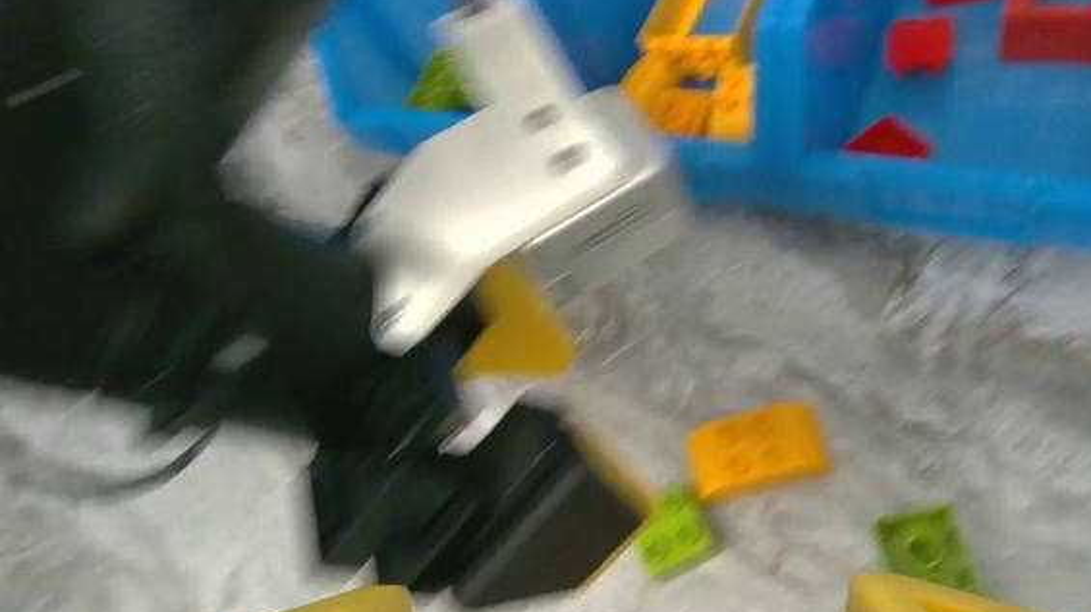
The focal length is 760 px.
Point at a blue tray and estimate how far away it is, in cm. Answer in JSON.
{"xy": [1049, 149], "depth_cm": 37.1}
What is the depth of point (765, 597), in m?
0.32
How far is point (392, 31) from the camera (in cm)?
50.2
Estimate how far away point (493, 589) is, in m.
0.20
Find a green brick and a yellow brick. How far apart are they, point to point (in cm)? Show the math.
Green brick: pixel (676, 539), depth ≈ 32.6 cm
Yellow brick: pixel (761, 448), depth ≈ 33.3 cm
Gap across the image ≈ 5.4 cm
Depth gap = 33.3 - 32.6 = 0.7 cm
Straight-line distance = √(gap across the image² + depth gap²) = √(5.4² + 0.7²) = 5.4 cm
